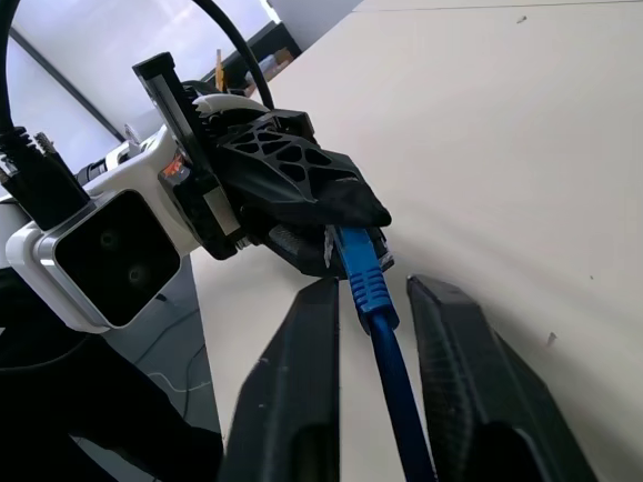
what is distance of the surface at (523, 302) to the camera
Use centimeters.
The range from the camera to the surface at (523, 302) is 18.8 cm.
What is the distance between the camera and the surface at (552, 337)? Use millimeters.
The surface at (552, 337) appears at a camera distance of 171 mm.
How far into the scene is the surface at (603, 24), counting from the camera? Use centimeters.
The surface at (603, 24) is at a depth of 28.0 cm.
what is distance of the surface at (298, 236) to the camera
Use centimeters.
The surface at (298, 236) is at a depth of 16.0 cm.
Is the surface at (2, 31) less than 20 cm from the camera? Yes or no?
Yes.
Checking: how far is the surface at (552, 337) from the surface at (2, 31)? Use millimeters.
The estimated distance from the surface at (2, 31) to the surface at (552, 337) is 213 mm.
